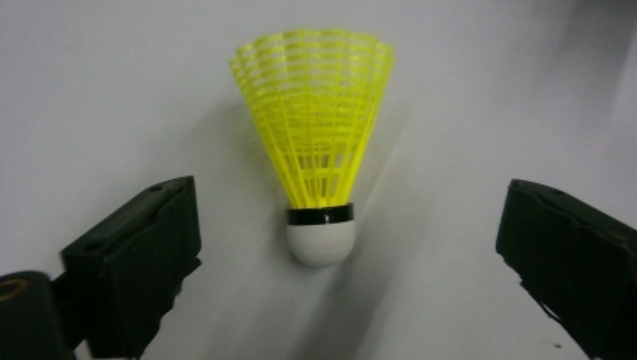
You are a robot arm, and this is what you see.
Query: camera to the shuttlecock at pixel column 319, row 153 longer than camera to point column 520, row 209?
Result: Yes
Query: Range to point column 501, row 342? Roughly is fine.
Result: 14cm
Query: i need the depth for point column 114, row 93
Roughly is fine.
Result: 15cm
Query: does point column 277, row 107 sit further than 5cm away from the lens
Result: Yes
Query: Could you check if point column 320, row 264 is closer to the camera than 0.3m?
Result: Yes
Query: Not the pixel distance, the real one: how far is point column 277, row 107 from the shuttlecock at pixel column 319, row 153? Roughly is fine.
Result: 2cm
